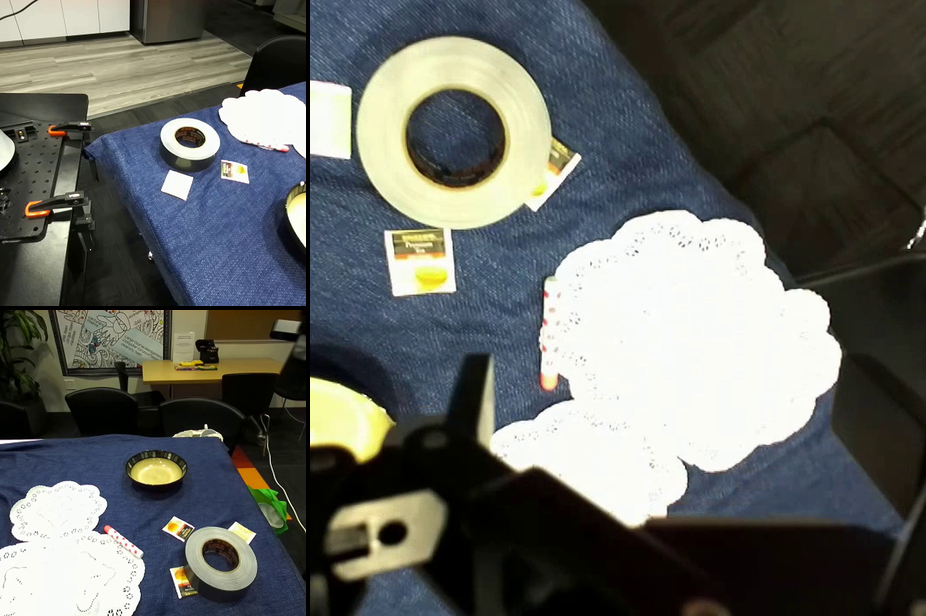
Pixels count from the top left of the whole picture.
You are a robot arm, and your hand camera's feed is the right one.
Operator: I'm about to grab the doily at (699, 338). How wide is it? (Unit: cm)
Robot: Approx. 24.6 cm.
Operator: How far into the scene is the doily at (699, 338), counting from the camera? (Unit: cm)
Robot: Approx. 67.2 cm.
